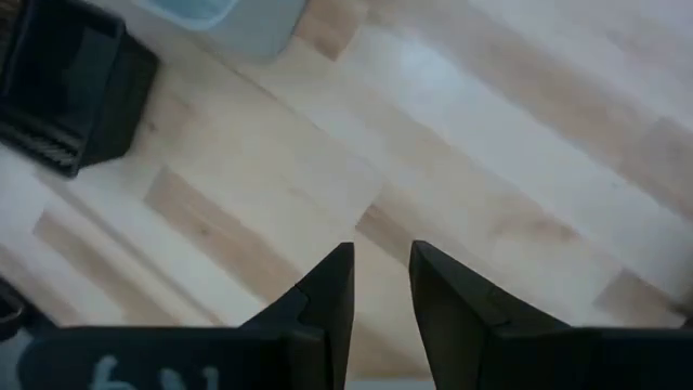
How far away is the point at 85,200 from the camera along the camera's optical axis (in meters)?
0.299

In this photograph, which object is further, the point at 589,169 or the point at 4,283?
the point at 4,283

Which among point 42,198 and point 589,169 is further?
point 42,198

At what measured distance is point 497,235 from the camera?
24.4 cm

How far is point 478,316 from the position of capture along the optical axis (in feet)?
0.203

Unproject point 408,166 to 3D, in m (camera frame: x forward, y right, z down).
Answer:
(0.250, 0.041, -0.022)

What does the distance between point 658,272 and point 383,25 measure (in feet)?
0.812

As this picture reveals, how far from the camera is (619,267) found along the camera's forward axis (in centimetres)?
23.2

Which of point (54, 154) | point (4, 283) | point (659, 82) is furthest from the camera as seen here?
point (4, 283)

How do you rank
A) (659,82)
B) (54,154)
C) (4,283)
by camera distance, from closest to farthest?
(659,82), (54,154), (4,283)

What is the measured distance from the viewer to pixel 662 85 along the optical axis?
8.66 inches

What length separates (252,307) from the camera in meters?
0.280

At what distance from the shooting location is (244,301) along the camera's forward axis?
0.920 feet

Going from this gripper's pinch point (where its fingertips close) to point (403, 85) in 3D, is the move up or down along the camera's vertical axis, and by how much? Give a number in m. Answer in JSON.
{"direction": "up", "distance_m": 0.097}

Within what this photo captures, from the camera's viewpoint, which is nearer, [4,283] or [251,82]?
[251,82]

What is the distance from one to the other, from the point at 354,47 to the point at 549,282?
0.699 feet

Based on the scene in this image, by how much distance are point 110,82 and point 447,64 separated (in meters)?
0.235

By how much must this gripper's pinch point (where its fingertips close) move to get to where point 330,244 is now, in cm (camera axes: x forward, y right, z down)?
(15.5, -2.5, 1.6)

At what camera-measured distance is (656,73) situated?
22.0 cm

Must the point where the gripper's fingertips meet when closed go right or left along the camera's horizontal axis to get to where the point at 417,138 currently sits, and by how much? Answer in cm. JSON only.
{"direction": "right", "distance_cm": 3.7}

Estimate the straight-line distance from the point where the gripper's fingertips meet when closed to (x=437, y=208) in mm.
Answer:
150

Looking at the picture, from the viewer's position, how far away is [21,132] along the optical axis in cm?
28.9

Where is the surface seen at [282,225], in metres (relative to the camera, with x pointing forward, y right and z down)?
(0.270, -0.052, 0.022)

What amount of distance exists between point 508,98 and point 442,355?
20.6 cm

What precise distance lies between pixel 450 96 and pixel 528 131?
5.7cm

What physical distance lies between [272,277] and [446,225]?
13.8 centimetres

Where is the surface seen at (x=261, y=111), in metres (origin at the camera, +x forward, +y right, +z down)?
(0.265, -0.067, -0.065)
